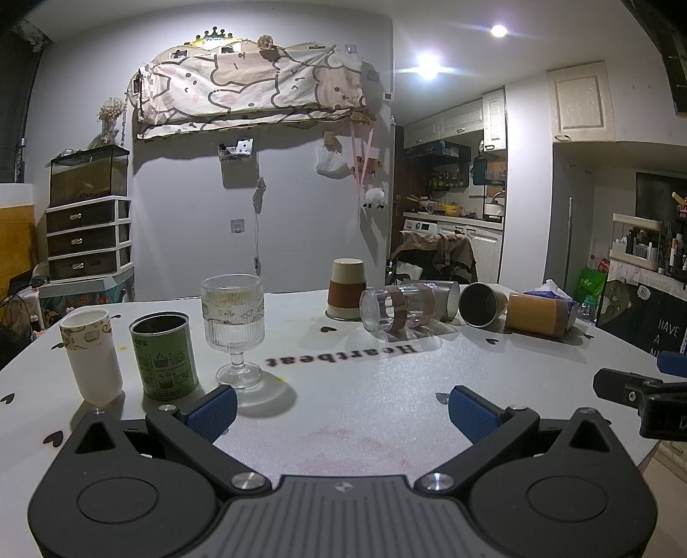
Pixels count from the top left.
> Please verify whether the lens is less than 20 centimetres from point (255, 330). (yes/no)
No.
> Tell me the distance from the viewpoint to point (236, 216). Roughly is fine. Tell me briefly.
Measured from the camera, point (236, 216) is 120 centimetres away.
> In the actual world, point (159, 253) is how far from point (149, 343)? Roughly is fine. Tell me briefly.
The segment joining point (159, 253) and point (149, 343) has a length of 105 centimetres.
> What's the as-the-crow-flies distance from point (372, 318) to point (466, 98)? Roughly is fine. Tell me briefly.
Between point (372, 318) and point (466, 98), the distance is 253 centimetres.
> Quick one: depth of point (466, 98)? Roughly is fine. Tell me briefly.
Point (466, 98) has a depth from the camera of 205 centimetres.
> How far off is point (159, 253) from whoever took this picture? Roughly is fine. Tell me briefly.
The camera is separated from point (159, 253) by 115 centimetres.
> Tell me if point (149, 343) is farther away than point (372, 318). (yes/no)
No.
